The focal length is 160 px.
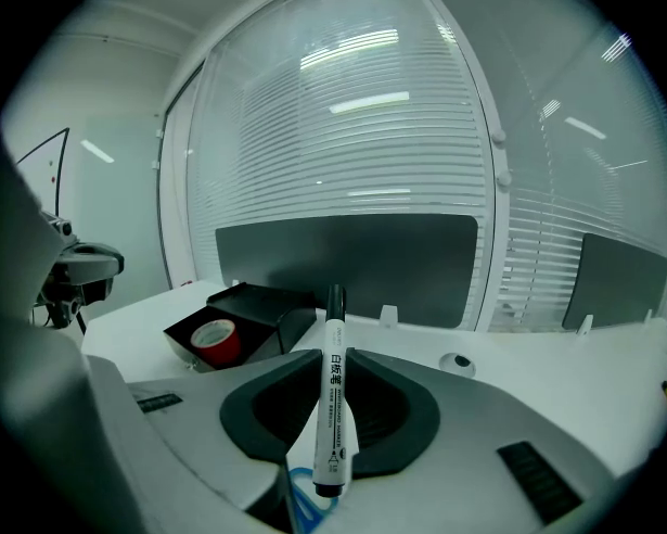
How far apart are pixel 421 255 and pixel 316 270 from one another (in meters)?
0.241

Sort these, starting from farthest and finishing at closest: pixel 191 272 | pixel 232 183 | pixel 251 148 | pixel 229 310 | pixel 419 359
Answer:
pixel 191 272, pixel 232 183, pixel 251 148, pixel 229 310, pixel 419 359

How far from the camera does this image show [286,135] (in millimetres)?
392

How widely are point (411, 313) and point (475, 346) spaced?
0.510 feet

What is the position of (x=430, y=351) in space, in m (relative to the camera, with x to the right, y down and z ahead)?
(0.185, 0.163, 0.269)

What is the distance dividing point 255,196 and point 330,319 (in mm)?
526

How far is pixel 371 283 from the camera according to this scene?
0.352 metres

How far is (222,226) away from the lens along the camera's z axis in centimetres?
59.5

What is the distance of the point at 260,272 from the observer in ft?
1.605

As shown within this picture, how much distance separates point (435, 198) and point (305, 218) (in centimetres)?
29.2

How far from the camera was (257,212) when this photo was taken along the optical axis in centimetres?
49.8

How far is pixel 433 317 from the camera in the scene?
31.3cm

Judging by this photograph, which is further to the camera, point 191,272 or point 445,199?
point 191,272

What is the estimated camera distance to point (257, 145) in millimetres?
442

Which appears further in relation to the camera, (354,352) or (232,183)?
(232,183)

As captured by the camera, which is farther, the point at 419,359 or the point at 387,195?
the point at 387,195

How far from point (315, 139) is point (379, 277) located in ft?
1.269

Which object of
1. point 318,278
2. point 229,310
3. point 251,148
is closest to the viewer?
point 229,310

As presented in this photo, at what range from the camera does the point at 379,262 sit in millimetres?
333

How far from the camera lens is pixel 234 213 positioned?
0.548m

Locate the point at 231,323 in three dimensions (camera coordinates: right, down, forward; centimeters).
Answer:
(-20.5, 11.5, 29.1)

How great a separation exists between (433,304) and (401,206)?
219mm

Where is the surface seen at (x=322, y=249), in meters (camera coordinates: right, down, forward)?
(-0.025, -0.042, 0.378)
